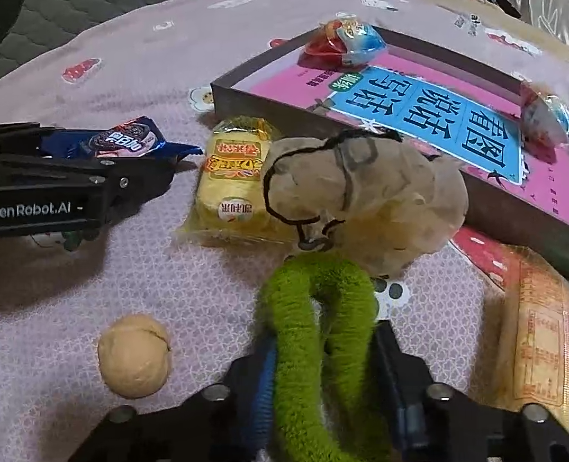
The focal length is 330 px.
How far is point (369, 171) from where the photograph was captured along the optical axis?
0.089m

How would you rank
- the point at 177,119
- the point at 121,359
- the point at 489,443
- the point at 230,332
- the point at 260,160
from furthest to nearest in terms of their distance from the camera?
the point at 177,119 → the point at 260,160 → the point at 230,332 → the point at 121,359 → the point at 489,443

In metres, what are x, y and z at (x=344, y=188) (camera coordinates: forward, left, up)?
(0.093, -0.017, 0.013)

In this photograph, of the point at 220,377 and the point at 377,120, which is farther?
the point at 377,120

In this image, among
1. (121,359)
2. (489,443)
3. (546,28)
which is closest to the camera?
(489,443)

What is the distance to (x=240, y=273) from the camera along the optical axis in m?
0.145

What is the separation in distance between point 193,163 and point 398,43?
0.918ft

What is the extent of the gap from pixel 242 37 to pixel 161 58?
10.3cm

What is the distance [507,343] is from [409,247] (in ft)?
0.188

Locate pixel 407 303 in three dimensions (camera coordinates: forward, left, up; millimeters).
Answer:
(134, -54, -32)

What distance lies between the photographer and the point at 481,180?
0.150 m

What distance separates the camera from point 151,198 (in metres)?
0.174

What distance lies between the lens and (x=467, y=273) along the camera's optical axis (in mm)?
146

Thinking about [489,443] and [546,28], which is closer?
[489,443]

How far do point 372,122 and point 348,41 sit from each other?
4.05 inches

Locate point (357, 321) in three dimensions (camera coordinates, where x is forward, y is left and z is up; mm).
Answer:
(109, -25, -32)

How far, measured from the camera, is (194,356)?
4.66 inches

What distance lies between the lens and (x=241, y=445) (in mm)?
63

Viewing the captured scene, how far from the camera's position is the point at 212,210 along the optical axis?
14.3cm

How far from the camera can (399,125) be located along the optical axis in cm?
22.8

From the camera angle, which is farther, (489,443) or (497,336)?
(497,336)

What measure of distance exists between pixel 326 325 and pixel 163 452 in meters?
0.073

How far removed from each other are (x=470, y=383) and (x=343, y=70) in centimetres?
29.3
